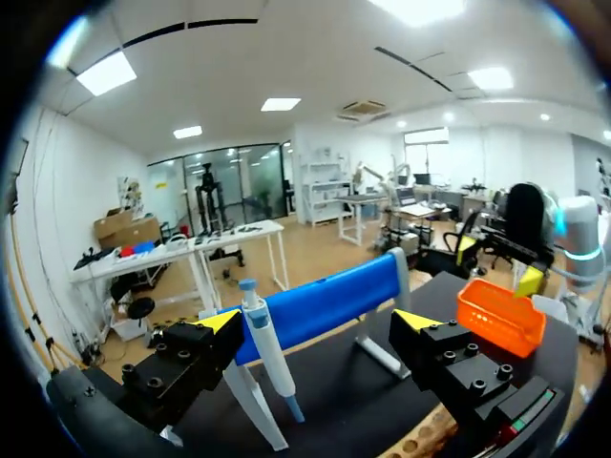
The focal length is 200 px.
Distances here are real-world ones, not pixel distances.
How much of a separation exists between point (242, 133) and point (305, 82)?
117.89 inches

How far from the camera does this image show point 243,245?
3814 millimetres

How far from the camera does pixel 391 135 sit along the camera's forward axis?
5532 millimetres

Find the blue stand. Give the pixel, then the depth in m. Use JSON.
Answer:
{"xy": [325, 301], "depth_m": 0.243}

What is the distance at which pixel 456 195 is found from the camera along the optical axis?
406.7 cm

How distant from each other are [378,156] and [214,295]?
553.5 cm

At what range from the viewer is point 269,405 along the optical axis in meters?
0.29

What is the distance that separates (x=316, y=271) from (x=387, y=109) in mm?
3691

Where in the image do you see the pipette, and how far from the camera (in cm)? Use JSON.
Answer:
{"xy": [268, 348], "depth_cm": 17.6}

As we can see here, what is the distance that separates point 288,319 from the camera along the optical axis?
0.22m

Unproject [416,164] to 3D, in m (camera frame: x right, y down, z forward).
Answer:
(3.135, -2.301, 5.448)

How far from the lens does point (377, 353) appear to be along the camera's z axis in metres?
0.39

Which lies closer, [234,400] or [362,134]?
[234,400]

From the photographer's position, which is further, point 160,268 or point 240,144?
point 240,144

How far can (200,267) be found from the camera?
5.329ft

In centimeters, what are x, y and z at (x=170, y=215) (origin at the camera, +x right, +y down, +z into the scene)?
(-404.2, -65.3, 456.7)

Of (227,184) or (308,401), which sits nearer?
(308,401)

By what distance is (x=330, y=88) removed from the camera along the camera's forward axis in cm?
254.8

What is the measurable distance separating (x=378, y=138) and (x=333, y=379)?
20.368 ft
